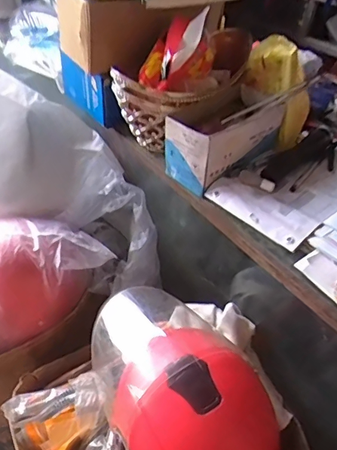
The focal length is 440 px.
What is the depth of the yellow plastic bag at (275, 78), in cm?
68.8
